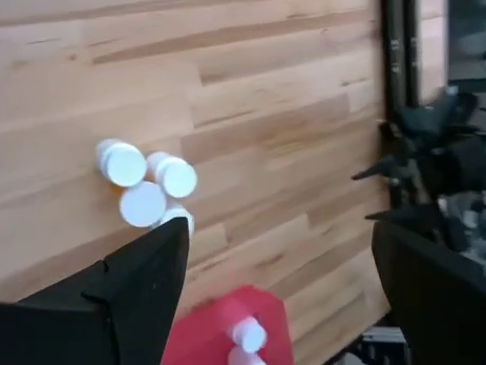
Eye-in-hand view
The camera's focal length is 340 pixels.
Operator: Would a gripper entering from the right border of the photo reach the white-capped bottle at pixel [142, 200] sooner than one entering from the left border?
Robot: no
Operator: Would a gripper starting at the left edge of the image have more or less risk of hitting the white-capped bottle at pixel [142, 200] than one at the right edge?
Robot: more
